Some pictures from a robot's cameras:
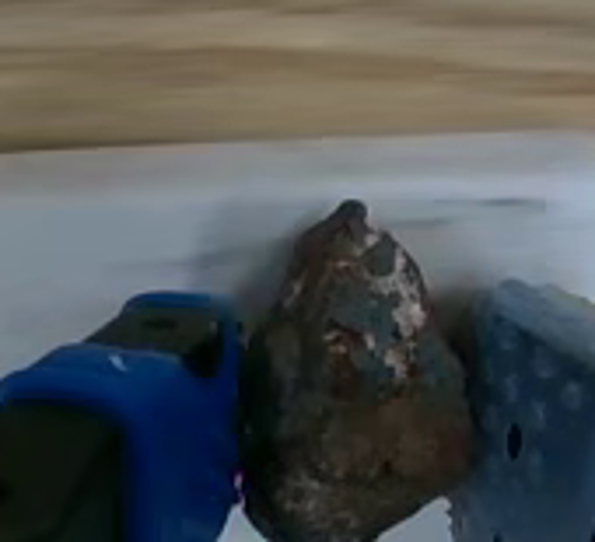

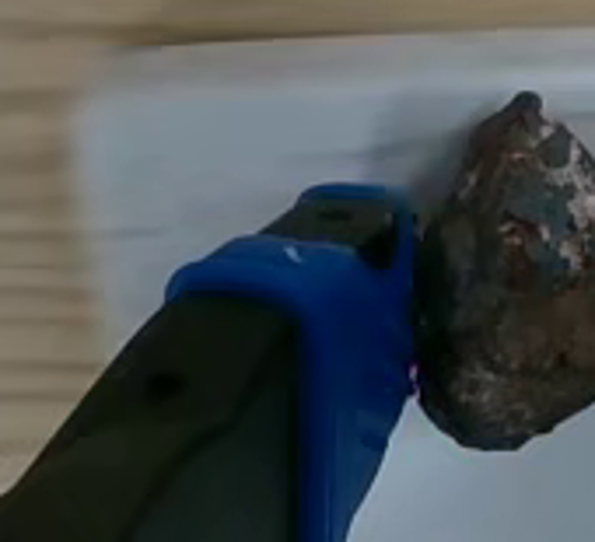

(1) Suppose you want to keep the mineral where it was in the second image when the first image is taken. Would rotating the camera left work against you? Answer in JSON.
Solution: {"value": "no"}
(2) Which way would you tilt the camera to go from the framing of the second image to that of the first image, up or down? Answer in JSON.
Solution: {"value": "up"}
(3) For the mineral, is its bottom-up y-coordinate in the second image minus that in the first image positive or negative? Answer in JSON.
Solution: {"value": "positive"}
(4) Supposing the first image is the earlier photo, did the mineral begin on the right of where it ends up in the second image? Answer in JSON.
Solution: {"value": "no"}
